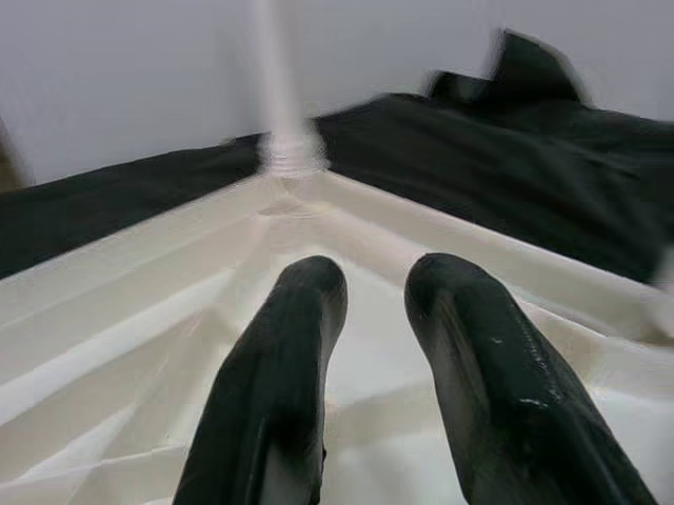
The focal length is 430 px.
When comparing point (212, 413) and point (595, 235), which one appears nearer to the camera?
point (212, 413)

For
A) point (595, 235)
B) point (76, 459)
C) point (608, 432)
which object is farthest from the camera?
point (595, 235)

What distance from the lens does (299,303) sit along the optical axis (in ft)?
0.24

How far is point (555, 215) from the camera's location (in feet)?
1.23

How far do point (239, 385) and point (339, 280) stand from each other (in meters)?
0.04

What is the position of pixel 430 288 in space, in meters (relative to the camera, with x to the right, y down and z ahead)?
(0.018, 0.007, 0.084)

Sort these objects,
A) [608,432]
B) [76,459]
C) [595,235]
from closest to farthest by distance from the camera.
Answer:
[608,432] → [76,459] → [595,235]

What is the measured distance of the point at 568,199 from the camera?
398 mm

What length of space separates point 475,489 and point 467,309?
28 mm

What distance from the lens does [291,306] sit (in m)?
0.07

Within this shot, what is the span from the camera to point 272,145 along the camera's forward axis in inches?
15.66

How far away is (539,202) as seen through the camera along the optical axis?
39.4cm

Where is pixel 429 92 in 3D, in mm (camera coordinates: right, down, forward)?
(132, -234, 623)

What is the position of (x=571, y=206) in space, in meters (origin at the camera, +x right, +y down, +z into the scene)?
(0.213, -0.041, 0.388)

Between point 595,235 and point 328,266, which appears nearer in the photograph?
point 328,266

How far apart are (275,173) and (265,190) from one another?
20mm

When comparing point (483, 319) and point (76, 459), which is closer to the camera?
point (483, 319)

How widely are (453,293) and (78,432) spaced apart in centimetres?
18.8

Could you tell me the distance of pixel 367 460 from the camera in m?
0.17

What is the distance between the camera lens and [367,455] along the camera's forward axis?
0.550ft

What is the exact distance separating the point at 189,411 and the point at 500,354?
16.6 cm

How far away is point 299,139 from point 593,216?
0.892 feet

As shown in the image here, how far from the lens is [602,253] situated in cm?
31.8
